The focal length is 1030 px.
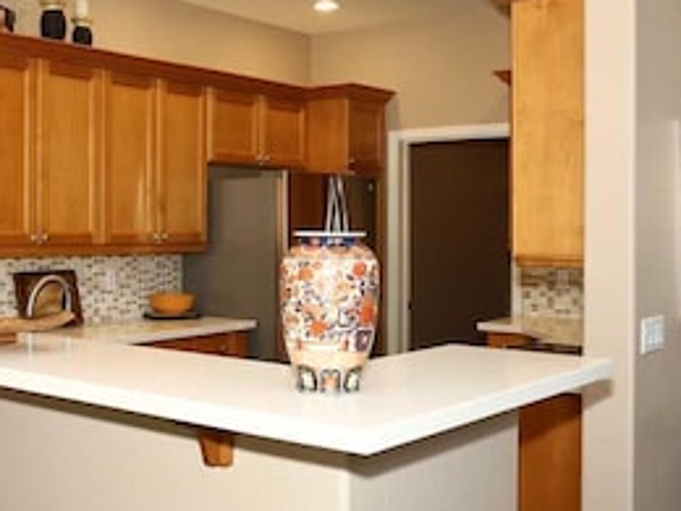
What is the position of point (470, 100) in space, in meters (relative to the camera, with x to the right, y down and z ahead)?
(0.75, -0.92, 6.26)

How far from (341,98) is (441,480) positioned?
13.5ft

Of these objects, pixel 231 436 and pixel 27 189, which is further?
pixel 27 189

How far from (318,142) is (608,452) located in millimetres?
3270

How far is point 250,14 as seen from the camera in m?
6.20

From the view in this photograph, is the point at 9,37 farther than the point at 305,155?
No

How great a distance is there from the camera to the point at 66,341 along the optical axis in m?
2.64

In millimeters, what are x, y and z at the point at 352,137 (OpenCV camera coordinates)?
(59, -702, 6177)

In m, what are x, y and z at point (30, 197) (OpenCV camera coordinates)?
(-1.40, -0.26, 4.49)

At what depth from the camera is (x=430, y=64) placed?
21.0ft

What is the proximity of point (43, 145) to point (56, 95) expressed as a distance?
0.82ft

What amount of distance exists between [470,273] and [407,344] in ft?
2.64

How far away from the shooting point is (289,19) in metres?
6.39

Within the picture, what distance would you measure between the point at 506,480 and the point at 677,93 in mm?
1677

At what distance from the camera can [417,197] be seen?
22.1 ft

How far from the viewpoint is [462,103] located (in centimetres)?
629

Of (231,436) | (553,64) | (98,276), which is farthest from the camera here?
(98,276)

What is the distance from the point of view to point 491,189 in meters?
7.18

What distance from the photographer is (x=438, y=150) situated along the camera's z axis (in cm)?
697

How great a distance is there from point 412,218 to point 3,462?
4.29 meters

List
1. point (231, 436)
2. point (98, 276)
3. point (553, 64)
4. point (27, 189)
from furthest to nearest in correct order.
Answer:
point (98, 276) > point (27, 189) > point (553, 64) > point (231, 436)

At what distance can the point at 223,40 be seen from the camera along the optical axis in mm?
6181

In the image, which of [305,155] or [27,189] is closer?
[27,189]
